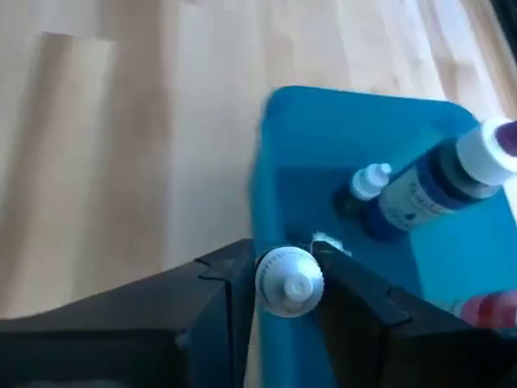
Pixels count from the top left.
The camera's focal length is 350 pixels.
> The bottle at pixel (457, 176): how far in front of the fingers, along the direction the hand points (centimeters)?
Around 6.1 centimeters to go.
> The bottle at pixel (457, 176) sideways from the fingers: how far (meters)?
My estimate is 0.085 meters right.
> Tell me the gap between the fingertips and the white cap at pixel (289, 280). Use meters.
About 0.026 meters from the white cap at pixel (289, 280).
